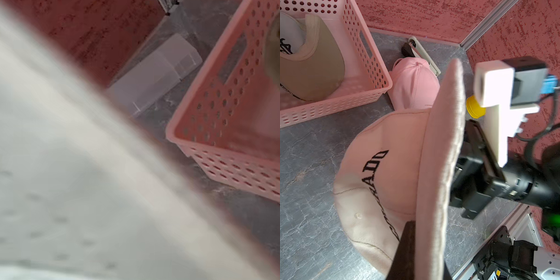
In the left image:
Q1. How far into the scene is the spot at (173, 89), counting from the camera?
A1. 536 millimetres.

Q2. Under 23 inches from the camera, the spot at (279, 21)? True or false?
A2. True.

